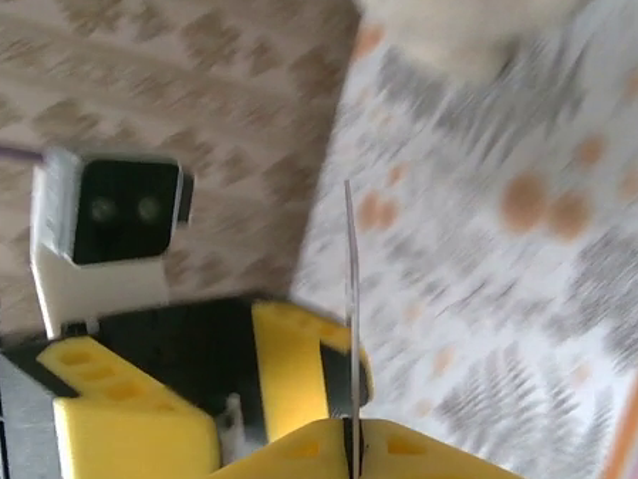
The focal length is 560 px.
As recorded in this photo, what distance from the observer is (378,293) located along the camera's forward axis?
0.511 metres

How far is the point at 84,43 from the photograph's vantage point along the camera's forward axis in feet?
2.060

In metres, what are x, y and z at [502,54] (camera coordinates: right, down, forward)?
(0.130, -0.131, 0.385)

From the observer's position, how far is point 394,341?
1.557 feet

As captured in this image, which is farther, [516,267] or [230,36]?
[230,36]

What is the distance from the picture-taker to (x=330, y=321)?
0.215 meters

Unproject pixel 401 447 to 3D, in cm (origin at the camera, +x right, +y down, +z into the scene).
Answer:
(1.2, 3.0, 7.9)

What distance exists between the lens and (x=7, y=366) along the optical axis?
15.2 centimetres

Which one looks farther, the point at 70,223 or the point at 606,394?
the point at 606,394

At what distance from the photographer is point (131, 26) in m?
0.639

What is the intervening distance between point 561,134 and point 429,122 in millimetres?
157

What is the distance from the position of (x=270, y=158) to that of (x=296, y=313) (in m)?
0.530

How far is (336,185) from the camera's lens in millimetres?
644

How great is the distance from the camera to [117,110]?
656 millimetres

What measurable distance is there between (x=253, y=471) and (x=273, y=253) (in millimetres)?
692

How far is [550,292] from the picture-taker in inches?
12.71

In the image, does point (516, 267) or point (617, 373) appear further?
point (516, 267)

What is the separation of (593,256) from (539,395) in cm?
8.8

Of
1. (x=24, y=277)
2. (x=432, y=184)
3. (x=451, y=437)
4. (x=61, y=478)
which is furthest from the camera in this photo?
(x=24, y=277)

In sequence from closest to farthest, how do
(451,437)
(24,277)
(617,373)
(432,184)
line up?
(617,373) → (451,437) → (432,184) → (24,277)

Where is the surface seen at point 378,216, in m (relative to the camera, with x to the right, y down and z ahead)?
(0.058, -0.022, 0.535)

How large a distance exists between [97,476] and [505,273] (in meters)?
0.290

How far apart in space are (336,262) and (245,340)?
0.384 m
